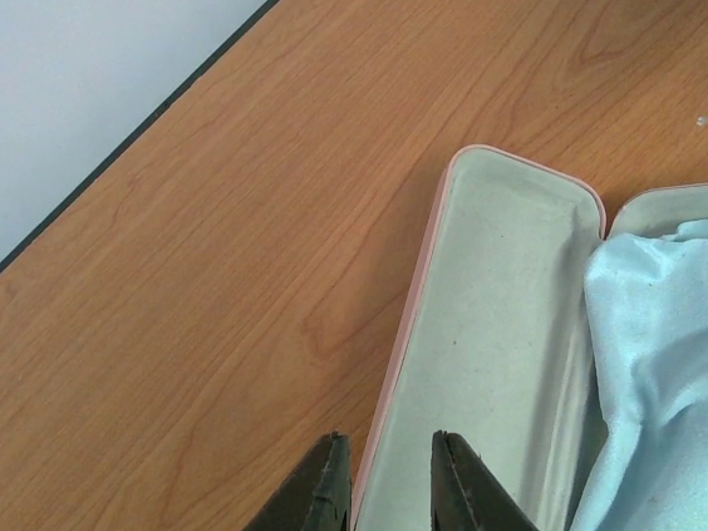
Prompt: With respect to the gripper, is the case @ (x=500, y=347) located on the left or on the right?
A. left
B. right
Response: B

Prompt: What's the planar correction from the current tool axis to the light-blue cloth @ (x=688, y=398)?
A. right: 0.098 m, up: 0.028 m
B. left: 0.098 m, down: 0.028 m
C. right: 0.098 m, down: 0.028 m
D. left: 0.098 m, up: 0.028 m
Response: C

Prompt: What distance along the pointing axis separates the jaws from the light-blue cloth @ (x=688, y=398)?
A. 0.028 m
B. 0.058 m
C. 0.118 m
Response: B

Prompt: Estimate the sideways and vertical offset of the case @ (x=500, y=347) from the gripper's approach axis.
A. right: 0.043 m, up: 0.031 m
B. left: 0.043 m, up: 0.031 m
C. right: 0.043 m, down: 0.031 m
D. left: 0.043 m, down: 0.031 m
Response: C

